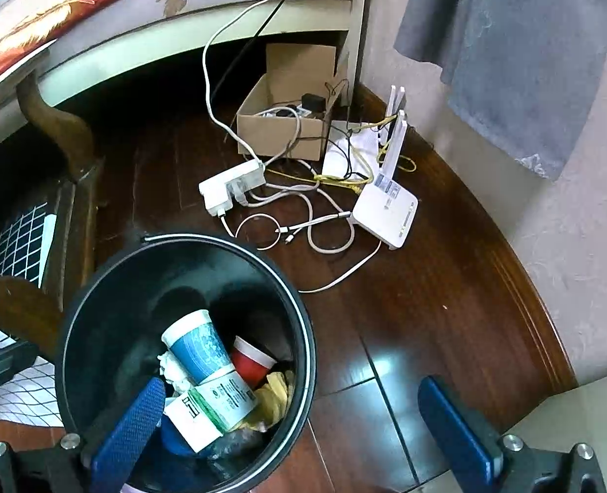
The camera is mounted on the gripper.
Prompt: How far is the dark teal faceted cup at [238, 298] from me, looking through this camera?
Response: No dark teal faceted cup in this image

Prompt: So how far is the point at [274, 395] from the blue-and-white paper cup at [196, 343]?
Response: ~4.9 in

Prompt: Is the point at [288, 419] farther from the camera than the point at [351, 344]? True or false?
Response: False

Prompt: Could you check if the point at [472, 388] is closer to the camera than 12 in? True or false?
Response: False

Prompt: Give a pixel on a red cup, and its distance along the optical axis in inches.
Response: [251, 361], 14.6 in

